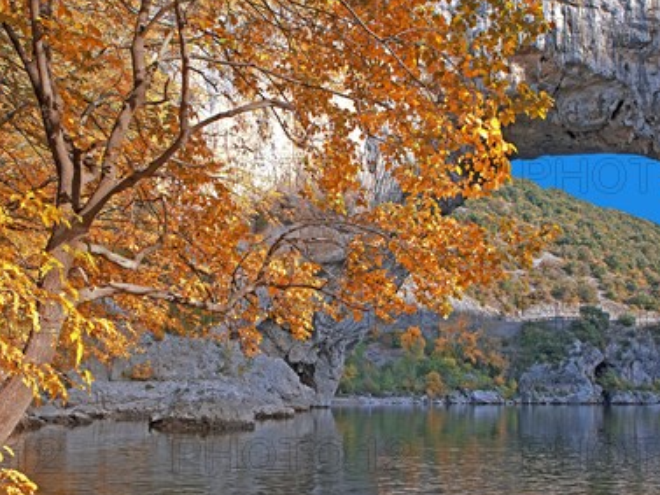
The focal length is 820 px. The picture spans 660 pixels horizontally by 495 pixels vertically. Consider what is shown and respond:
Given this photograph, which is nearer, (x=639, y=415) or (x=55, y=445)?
(x=55, y=445)

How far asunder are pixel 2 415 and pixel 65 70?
4.99m

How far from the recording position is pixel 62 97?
612 cm

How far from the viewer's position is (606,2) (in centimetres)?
3364

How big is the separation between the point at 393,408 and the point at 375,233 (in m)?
46.1

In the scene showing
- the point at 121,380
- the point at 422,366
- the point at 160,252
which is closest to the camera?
the point at 160,252

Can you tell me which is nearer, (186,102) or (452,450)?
(186,102)

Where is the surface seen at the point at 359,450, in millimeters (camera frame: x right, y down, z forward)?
(741, 5028, 20582)

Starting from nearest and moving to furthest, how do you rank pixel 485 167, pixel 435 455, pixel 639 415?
pixel 485 167 → pixel 435 455 → pixel 639 415

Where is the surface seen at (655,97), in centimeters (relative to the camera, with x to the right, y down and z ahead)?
(1344, -621, 3366)

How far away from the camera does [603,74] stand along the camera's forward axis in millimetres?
33786

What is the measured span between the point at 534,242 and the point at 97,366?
29215mm

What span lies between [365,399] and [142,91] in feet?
175

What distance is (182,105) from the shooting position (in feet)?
17.0

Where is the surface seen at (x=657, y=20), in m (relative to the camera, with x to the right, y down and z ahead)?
(13.39, -9.30, 33.25)

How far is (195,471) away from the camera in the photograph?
1572cm

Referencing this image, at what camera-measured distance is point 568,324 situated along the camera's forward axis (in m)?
67.8

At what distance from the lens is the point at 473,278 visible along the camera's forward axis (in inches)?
228

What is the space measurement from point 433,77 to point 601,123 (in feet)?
105

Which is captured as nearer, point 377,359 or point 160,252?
point 160,252

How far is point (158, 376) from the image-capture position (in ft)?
108

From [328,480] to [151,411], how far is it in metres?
16.2

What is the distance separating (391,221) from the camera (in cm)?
626
